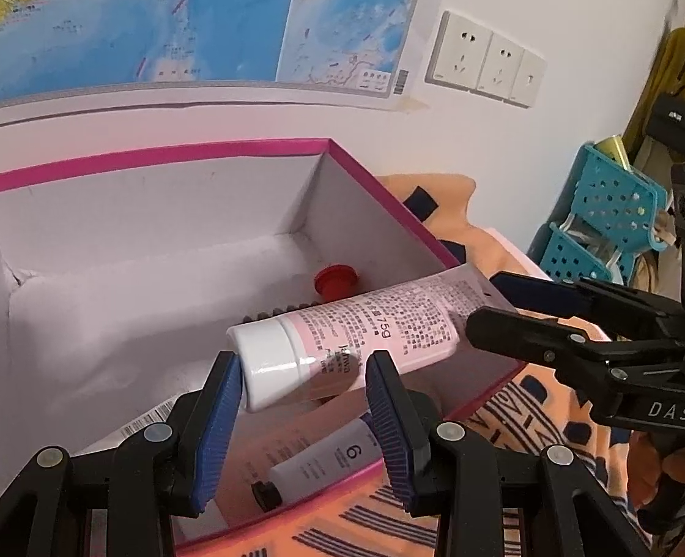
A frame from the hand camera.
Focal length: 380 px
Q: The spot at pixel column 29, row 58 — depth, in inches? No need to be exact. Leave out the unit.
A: 6
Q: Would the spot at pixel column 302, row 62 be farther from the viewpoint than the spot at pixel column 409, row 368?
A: Yes.
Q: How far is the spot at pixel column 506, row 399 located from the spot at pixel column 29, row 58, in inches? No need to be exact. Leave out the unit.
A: 18
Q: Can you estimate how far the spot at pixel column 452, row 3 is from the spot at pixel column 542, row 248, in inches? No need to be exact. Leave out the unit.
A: 28
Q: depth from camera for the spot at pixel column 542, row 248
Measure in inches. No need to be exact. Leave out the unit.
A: 34
